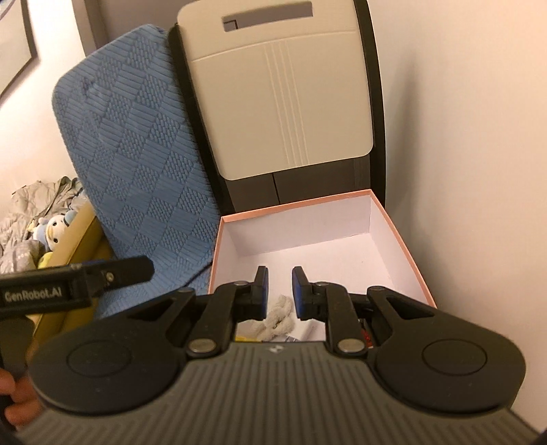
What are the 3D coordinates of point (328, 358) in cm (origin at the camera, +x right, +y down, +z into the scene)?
(1.2, 3.4, 5.3)

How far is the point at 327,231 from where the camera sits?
1.577ft

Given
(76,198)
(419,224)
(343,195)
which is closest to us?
(343,195)

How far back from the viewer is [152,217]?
51.2 cm

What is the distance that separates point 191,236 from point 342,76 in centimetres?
43.1

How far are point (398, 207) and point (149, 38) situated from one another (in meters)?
0.697

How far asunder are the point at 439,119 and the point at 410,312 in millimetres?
436

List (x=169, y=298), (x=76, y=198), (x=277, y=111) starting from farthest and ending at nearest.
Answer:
(x=76, y=198), (x=277, y=111), (x=169, y=298)

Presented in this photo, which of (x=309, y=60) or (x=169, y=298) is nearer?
(x=169, y=298)

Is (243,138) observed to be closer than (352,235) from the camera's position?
Yes

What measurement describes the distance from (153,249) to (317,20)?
0.576 metres

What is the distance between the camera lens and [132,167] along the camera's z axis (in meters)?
0.450

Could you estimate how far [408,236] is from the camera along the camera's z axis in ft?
1.984

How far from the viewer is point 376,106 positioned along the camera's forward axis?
0.365 meters

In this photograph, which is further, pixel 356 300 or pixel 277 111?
pixel 277 111

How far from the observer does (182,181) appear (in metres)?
0.454

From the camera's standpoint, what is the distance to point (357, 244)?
1.572 feet

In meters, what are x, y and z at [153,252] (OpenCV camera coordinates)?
(-0.306, 0.089, 0.553)

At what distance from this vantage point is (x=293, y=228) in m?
0.469

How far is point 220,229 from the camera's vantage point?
418 millimetres

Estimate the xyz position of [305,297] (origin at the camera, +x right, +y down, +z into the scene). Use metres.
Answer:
(0.010, 0.032, 0.096)

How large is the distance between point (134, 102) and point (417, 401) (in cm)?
51.3

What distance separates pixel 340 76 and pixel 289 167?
0.169 m
